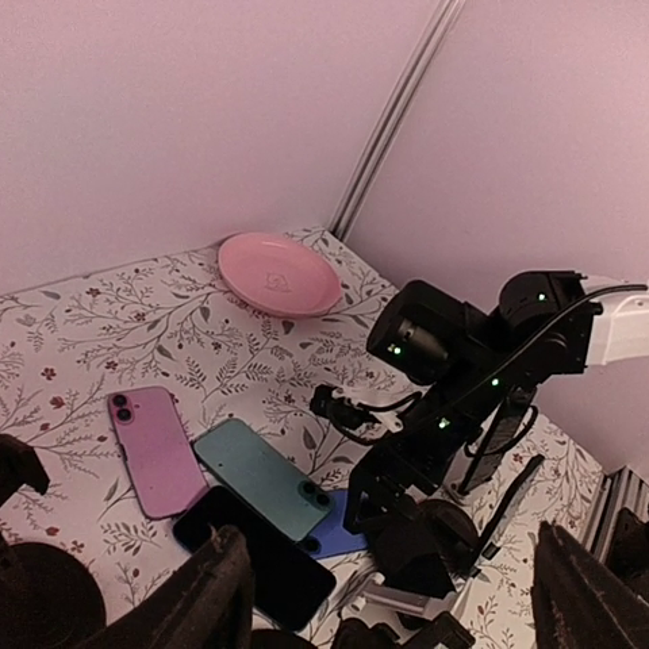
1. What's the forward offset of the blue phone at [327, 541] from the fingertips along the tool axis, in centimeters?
I'd say 21.4 centimeters.
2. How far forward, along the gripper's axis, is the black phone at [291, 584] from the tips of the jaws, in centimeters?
About 15.6 centimeters.
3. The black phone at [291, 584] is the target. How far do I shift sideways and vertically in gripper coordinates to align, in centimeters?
The in-plane displacement from the gripper axis to the black phone at [291, 584] amounts to 8.8 centimeters to the left and 27.6 centimeters down.
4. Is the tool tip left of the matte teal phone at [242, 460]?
no
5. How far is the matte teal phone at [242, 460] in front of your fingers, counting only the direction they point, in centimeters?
Still 26.7 centimeters.
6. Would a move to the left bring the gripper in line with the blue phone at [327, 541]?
yes
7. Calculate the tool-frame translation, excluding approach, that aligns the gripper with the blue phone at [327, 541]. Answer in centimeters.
Aligning the claw with the blue phone at [327, 541] in the end effector's frame takes 6.2 centimeters to the left and 28.4 centimeters down.
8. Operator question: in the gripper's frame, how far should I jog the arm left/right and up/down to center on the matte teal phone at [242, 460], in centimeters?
Go 15.0 centimeters to the left and 22.8 centimeters down.
